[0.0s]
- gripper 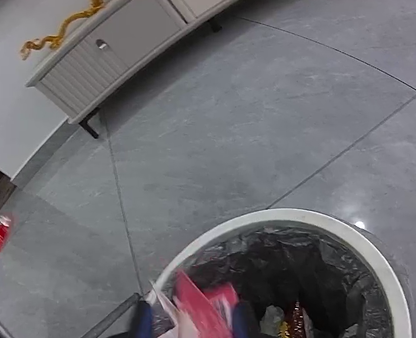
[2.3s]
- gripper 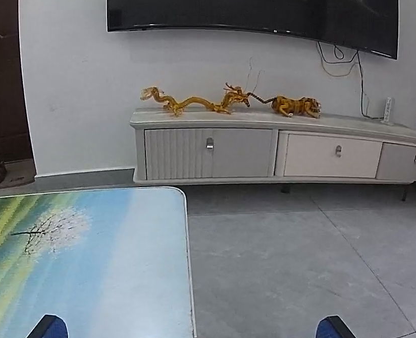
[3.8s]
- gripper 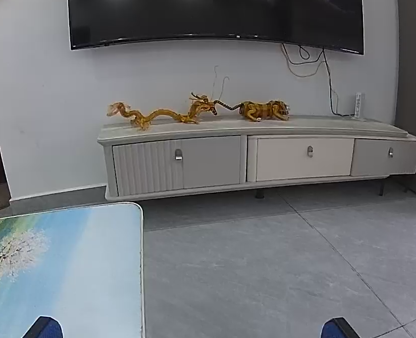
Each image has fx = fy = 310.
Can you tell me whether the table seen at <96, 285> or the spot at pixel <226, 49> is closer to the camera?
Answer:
the table seen at <96, 285>
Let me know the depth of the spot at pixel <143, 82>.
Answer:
147.8 centimetres
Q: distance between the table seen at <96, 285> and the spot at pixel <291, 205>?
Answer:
135.1 centimetres
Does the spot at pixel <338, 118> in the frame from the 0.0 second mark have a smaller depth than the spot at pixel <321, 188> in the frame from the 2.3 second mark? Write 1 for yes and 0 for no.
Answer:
1
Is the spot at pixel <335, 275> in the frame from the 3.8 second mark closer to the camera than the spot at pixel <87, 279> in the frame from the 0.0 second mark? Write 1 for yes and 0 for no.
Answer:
0
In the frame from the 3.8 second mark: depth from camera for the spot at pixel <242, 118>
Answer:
153.1 centimetres
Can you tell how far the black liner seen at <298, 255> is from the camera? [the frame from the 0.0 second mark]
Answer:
26.3 centimetres
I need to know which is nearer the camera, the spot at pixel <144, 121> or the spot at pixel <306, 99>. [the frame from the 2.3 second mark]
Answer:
the spot at pixel <144, 121>
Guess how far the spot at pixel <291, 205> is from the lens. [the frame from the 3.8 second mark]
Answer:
153.8 centimetres
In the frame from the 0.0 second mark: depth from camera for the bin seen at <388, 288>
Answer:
18.6 centimetres
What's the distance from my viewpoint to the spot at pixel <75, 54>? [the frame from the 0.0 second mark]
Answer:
108.8 centimetres
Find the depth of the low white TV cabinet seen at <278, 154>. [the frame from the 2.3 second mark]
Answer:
141.1 centimetres
